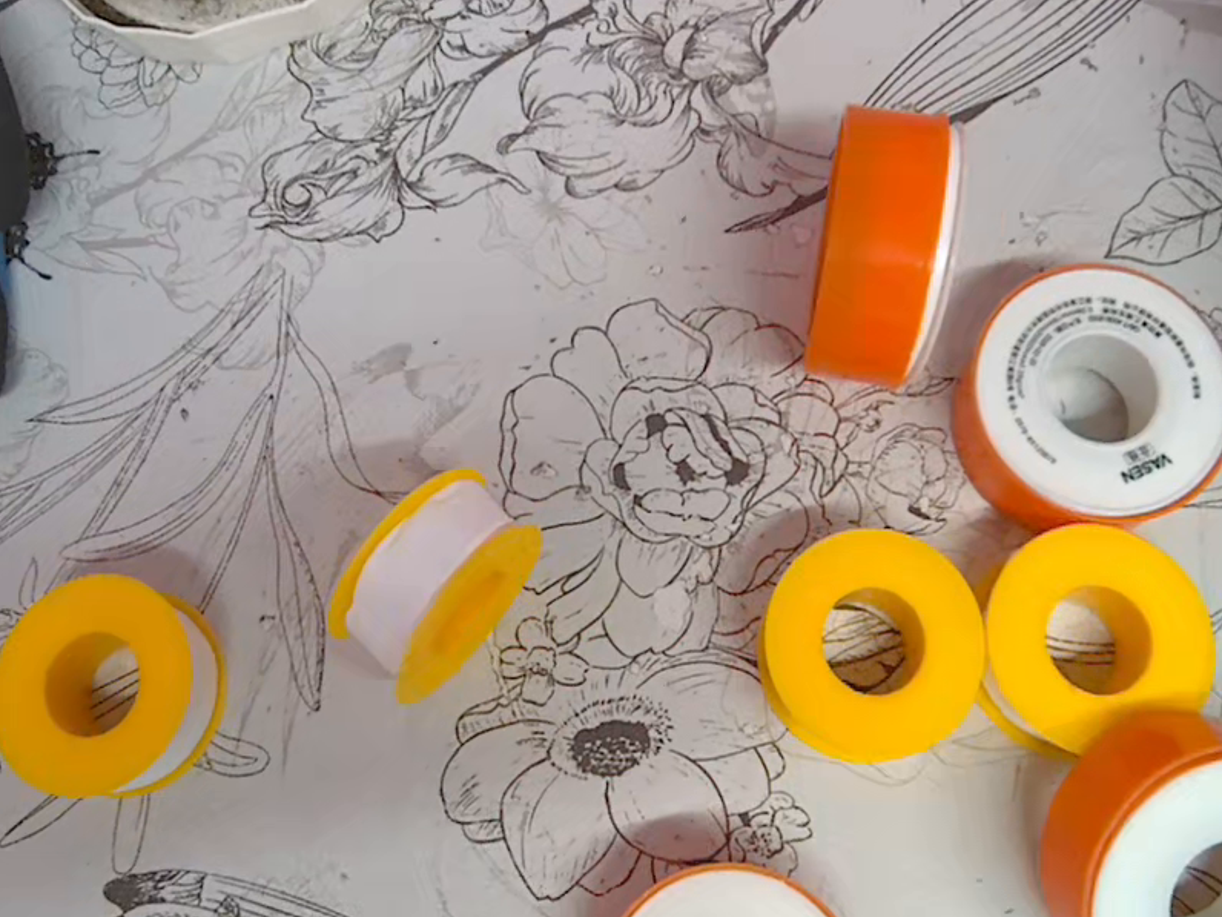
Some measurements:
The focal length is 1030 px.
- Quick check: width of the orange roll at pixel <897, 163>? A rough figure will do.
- 3cm.
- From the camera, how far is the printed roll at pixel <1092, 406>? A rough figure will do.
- 31cm.
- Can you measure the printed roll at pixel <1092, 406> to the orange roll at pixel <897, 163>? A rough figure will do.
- 10cm.
